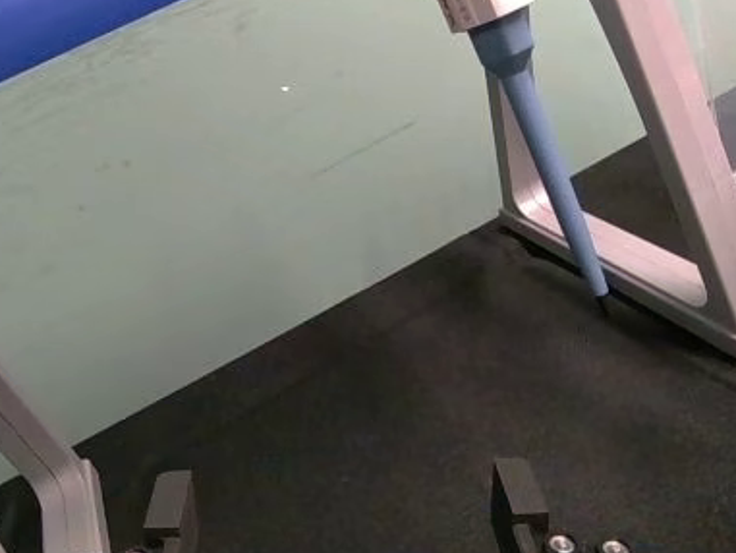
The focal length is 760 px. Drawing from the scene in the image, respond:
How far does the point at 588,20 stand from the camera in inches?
31.77

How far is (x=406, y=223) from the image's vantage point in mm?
816

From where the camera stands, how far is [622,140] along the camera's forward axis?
2.919 ft

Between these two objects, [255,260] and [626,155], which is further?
[255,260]

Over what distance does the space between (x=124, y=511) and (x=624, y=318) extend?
0.248 m

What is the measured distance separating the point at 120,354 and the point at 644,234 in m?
0.525

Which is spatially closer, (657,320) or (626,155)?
(657,320)

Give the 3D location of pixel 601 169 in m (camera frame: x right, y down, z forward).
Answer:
(0.138, -0.064, 0.457)

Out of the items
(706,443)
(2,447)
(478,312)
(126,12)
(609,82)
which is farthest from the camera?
(609,82)

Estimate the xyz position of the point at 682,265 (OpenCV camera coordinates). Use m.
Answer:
(0.141, -0.006, 0.353)

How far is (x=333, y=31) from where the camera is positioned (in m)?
0.694

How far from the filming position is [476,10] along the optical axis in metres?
0.231

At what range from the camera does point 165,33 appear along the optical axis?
0.630 meters

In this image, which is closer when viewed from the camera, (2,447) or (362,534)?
(362,534)

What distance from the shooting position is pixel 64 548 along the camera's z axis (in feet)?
1.114

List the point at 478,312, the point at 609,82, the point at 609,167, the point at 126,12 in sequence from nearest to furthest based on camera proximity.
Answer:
the point at 126,12 < the point at 478,312 < the point at 609,167 < the point at 609,82

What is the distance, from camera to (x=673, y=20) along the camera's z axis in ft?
0.895

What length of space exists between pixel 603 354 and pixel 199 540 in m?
0.189

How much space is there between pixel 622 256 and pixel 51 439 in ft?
0.917

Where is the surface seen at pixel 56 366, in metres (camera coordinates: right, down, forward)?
(-0.296, 0.085, 0.717)

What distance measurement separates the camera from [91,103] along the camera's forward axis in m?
0.630

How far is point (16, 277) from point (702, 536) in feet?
1.938

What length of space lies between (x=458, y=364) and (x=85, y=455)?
0.207 meters
